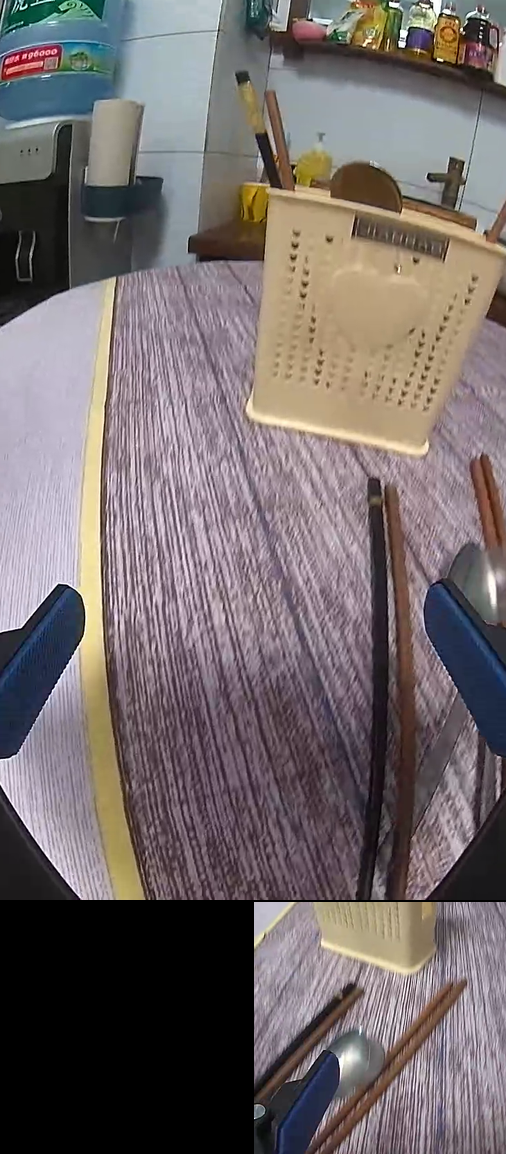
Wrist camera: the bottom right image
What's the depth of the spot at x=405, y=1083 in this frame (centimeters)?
20.0 cm.
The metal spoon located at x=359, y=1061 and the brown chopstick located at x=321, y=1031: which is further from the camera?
The brown chopstick.
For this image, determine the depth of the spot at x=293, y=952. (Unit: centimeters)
32.8 cm.
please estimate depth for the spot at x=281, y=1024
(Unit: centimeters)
25.1 cm.
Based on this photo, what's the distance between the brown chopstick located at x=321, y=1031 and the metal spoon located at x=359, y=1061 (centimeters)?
6.1 cm.
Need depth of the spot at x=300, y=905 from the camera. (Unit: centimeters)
42.2 cm.
